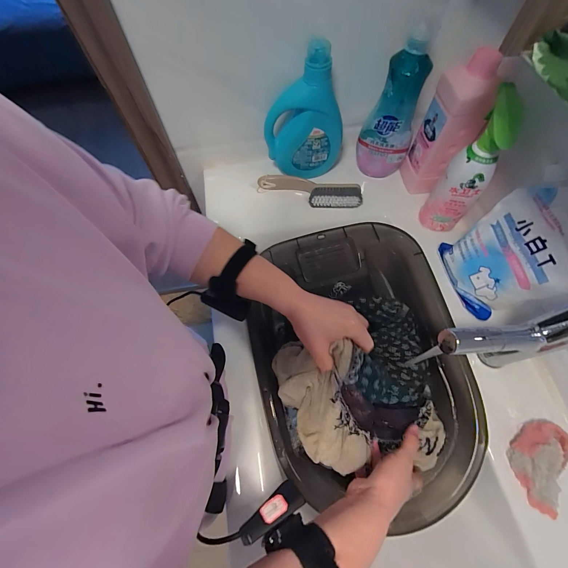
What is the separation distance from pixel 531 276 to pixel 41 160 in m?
0.571

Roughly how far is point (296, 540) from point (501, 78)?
659 mm

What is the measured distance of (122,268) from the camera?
241 mm

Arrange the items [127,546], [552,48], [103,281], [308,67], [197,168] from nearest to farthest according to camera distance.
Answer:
[127,546]
[103,281]
[552,48]
[308,67]
[197,168]

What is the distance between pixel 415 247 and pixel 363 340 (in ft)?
0.797

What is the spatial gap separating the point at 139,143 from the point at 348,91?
47.7 cm

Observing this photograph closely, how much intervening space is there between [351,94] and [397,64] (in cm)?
22.9

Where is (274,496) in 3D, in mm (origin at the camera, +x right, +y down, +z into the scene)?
(-11, 230, 313)

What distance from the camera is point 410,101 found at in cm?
50.1

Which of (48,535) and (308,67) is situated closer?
(48,535)

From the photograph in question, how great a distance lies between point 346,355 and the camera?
1.215 ft

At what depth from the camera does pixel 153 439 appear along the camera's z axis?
7.96 inches

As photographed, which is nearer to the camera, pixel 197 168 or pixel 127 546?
pixel 127 546

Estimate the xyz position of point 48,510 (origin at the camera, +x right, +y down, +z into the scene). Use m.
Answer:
(-0.118, 0.113, 0.144)

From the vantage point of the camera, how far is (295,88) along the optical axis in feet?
1.620

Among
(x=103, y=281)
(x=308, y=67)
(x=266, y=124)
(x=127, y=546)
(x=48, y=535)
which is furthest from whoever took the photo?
(x=266, y=124)

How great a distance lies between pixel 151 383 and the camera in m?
0.229

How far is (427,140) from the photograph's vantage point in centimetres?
53.6

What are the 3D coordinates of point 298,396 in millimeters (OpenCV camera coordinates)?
(22, 170, 437)

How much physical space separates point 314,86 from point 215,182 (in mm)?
285

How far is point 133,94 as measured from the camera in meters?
0.490

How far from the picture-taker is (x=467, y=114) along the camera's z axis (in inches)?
18.12
